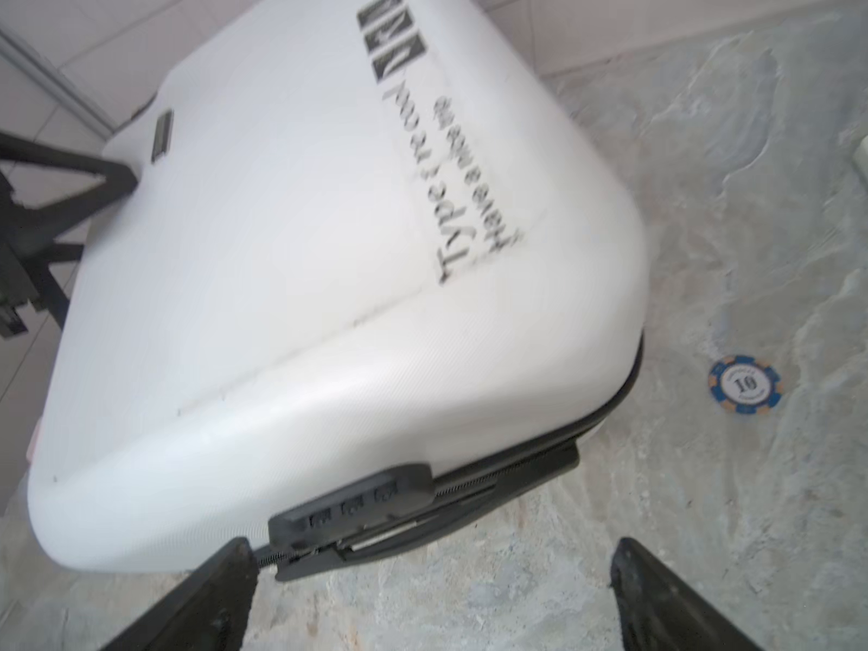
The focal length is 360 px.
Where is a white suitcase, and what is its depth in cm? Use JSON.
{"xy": [354, 331], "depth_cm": 12.8}
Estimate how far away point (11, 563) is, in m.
0.49
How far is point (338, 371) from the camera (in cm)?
12.6
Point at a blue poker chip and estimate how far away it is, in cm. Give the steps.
Location: (745, 383)
Edges: (736, 412), (754, 358)
Size in pixels = √((754 − 736)² + (412 − 358)²) = 57 px
Real size ≈ 4.0 cm
Distance = focal length × real size / size in pixels = 360 × 4.0 / 57 = 25.3 cm
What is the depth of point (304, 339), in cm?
13.5
